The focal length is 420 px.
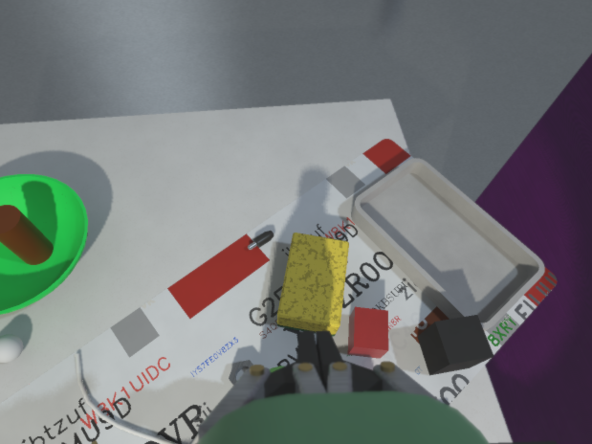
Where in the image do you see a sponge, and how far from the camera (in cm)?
[314,284], 42.3 cm

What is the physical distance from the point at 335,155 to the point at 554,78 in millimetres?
1847

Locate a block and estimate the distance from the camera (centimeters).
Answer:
[368,332], 40.3 centimeters

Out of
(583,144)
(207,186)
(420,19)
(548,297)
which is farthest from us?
(420,19)

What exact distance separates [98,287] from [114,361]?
0.08m

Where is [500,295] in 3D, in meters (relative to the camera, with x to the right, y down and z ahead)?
(0.227, 0.081, 0.465)

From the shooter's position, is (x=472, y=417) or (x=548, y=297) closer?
(x=472, y=417)

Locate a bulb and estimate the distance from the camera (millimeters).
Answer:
[5,348], 387 millimeters

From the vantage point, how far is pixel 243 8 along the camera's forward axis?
2.04 metres

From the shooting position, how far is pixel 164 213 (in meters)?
0.50

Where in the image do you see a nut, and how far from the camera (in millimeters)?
(237, 368), 400 millimeters

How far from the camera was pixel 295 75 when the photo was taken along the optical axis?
5.984 feet

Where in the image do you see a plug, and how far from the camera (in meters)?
(261, 239), 0.472 meters

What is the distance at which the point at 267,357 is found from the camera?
0.42 m

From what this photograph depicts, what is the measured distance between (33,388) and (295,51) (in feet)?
5.89

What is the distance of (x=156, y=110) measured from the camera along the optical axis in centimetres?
167.6

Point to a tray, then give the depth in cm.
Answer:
(447,243), 49.4 cm

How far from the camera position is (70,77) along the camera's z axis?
68.63 inches

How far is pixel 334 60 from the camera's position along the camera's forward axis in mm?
1885

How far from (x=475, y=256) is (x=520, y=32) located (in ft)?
6.79

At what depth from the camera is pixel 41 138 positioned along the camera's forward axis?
1.779 ft

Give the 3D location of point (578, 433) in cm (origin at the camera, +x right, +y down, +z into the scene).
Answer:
(47.9, 36.0, 71.2)

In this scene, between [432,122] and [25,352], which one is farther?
[432,122]
